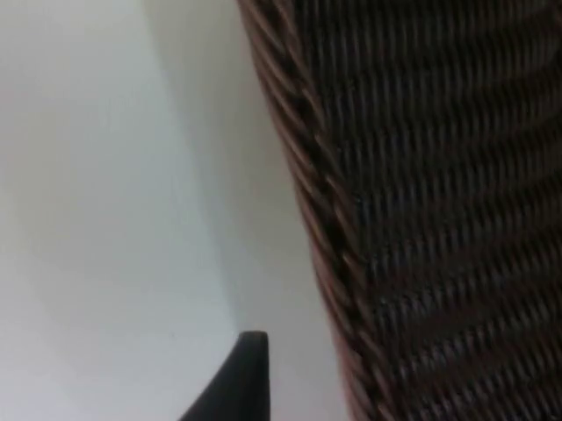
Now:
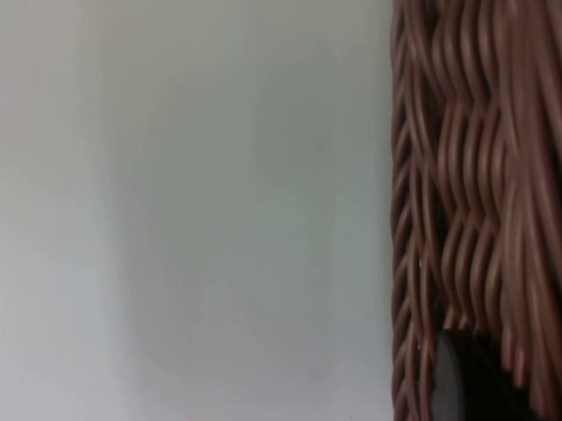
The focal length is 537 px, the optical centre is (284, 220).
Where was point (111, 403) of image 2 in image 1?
out of view
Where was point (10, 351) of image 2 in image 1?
out of view
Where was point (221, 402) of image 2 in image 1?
out of view
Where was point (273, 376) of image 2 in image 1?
out of view
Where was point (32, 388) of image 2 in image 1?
out of view
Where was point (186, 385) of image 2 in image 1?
out of view
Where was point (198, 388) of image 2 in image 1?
out of view
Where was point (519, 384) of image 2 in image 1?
on the gripper
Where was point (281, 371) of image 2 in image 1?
out of view
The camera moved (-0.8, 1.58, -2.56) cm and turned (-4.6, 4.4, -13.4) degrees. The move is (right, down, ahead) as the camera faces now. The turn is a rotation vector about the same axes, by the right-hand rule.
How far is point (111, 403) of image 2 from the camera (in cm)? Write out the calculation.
Same point in image 1: out of view, so can't triangulate
Depth: about 24.7 cm
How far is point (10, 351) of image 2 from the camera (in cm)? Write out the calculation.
Same point in image 1: out of view, so can't triangulate
Depth: about 23.0 cm
